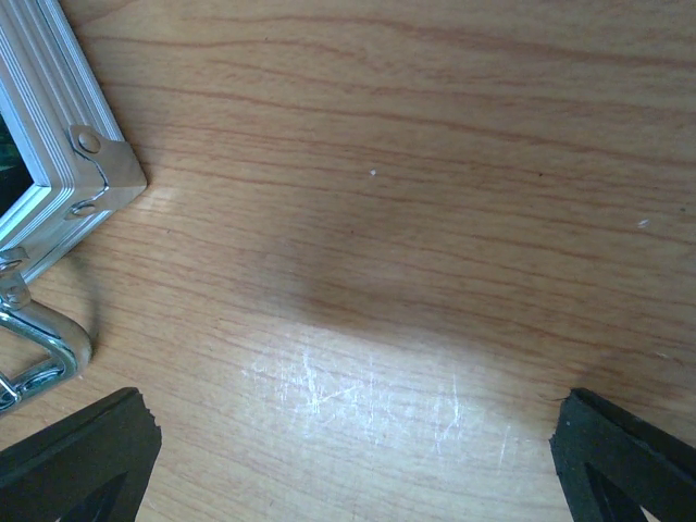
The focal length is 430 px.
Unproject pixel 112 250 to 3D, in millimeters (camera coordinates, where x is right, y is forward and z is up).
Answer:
(-81, 145, 3)

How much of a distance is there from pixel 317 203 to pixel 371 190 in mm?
16

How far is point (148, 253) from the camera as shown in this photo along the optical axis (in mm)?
139

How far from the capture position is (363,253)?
0.11m

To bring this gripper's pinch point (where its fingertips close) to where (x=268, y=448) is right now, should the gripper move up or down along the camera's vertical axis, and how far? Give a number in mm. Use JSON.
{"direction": "down", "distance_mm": 25}

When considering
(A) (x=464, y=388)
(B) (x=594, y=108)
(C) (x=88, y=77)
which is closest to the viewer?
(B) (x=594, y=108)

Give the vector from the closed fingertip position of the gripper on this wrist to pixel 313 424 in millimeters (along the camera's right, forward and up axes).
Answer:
(-11, 29, -14)

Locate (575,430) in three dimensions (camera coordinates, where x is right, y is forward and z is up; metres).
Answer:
(0.045, 0.083, -0.034)

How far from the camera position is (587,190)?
88 millimetres

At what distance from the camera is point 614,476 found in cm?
7.2

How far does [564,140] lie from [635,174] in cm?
1.5

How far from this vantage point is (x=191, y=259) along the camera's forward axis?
132 millimetres

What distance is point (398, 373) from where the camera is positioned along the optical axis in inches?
4.40

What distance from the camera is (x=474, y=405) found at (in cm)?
10.5

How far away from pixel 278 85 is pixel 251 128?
0.046 ft

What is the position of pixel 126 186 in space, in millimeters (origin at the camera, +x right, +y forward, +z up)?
(-65, 125, 22)

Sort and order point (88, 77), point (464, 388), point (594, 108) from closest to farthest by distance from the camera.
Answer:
1. point (594, 108)
2. point (464, 388)
3. point (88, 77)

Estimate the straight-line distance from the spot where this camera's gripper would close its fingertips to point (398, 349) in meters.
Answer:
0.02

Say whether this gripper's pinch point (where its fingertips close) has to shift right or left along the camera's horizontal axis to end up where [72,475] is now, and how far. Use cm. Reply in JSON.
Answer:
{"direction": "left", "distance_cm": 4.6}

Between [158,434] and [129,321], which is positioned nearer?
[158,434]

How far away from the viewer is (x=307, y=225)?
0.377ft

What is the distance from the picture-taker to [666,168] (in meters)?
0.08

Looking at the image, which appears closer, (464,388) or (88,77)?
(464,388)

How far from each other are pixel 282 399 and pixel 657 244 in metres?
0.10

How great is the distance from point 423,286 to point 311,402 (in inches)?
1.94

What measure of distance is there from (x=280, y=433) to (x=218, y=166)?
0.08 m
